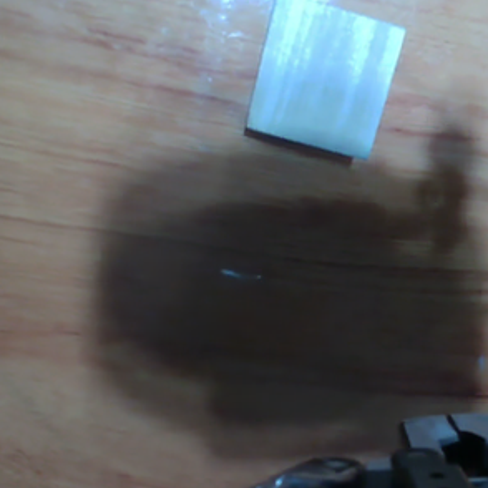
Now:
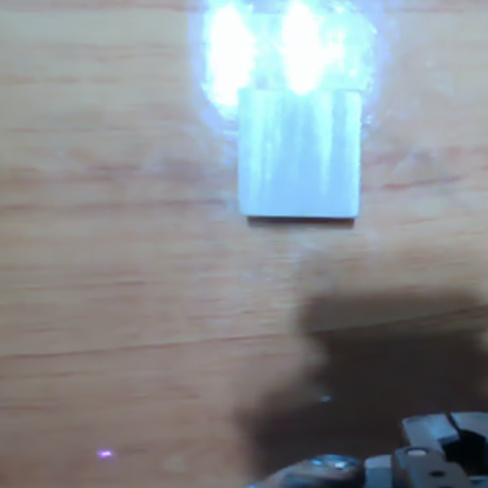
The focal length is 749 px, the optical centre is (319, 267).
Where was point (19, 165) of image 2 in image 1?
[9, 4]
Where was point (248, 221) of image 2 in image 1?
[244, 130]
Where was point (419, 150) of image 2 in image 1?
[437, 100]
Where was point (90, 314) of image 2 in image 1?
[55, 185]
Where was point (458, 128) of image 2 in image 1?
[482, 88]
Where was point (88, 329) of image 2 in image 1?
[50, 200]
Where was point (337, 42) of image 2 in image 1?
out of view
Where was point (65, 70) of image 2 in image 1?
out of view
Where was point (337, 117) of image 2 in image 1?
[374, 50]
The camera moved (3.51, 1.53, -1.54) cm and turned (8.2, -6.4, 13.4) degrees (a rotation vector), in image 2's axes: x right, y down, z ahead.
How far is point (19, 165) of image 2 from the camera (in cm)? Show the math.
In image 1: (9, 4)
Lens distortion: small
Without the rotation = (9, 4) rotated by (-8.2, 6.4, -13.4) degrees = (74, 190)
Shift in x = 74 - 19 = 55 px
Pixels from centre = 74 - 319 = -245 px
Depth = (focal length * move right - pixels from centre * move ahead) / shift = (749 * 3.51 - (-245) * (-1.54)) / 55 = (2628.99 - 377.3) / 55 = 2251.69 / 55 = 40.9 cm
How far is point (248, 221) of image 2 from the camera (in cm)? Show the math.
In image 1: (244, 130)
Lens distortion: small
Without the rotation = (244, 130) rotated by (-8.2, 6.4, -13.4) degrees = (311, 249)
Shift in x = 311 - 248 = 63 px
Pixels from centre = 311 - 319 = -8 px
Depth = (focal length * move right - pixels from centre * move ahead) / shift = (749 * 3.51 - (-8) * (-1.54)) / 63 = (2628.99 - 12.32) / 63 = 2616.67 / 63 = 41.5 cm
